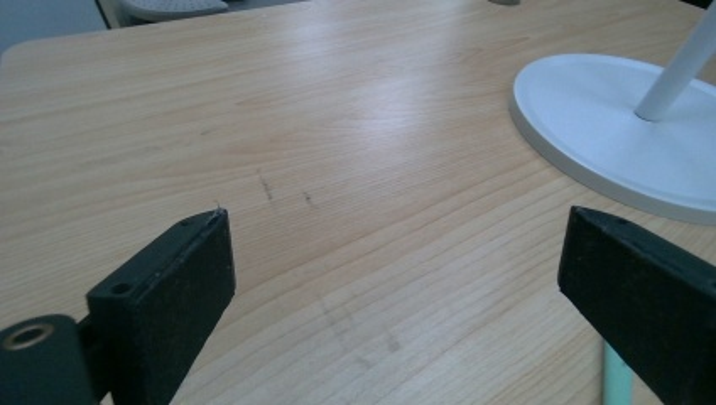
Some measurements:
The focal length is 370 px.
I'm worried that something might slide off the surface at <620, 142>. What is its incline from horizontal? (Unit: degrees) around 1°
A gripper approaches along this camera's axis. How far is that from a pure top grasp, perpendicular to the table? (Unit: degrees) around 42°
